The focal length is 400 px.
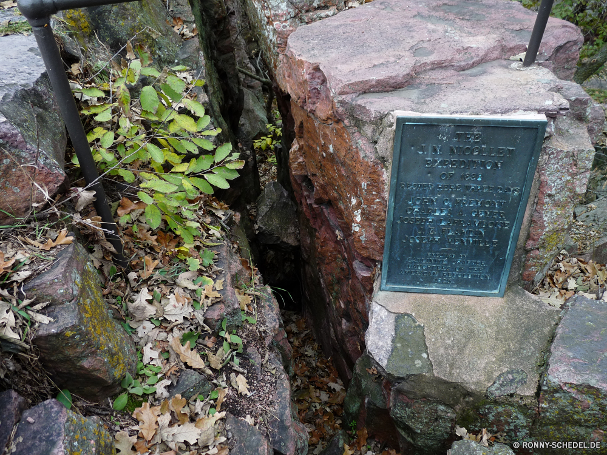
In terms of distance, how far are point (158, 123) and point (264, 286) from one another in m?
1.64

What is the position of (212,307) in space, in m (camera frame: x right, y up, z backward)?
(-0.66, -0.58, -2.92)

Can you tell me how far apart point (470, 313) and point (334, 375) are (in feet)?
9.47

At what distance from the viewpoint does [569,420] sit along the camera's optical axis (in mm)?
2516

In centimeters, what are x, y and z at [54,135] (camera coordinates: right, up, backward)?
(-157, 58, -251)

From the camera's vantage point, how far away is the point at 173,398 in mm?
2342

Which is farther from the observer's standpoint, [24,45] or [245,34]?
[245,34]

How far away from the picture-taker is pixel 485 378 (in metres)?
2.60

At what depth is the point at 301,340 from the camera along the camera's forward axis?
6074mm

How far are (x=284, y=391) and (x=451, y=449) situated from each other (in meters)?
1.16

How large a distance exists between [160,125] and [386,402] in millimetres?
2836

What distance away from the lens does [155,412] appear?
89.9 inches

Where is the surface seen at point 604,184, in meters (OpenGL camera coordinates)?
(3.82, 0.54, -5.06)

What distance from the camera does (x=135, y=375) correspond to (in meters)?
2.42

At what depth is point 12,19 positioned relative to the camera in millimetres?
3148

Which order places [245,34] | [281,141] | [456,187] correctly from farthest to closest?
[245,34]
[281,141]
[456,187]

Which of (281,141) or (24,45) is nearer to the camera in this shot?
(24,45)

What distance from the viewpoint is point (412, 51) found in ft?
10.6

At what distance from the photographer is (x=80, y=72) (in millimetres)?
3131

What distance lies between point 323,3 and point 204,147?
3.54 metres

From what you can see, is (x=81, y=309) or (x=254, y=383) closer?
(x=81, y=309)

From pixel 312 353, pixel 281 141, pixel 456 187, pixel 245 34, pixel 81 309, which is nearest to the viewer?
pixel 81 309

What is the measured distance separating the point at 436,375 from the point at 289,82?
285 centimetres
